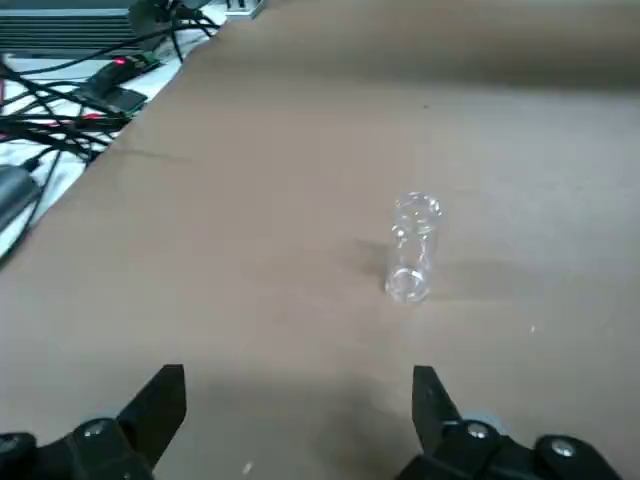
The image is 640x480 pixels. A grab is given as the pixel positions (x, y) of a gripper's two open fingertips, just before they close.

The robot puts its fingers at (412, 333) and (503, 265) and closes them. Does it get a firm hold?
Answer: No

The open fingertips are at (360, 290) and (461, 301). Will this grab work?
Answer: No

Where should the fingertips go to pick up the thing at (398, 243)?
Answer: [[374, 249], [449, 257]]

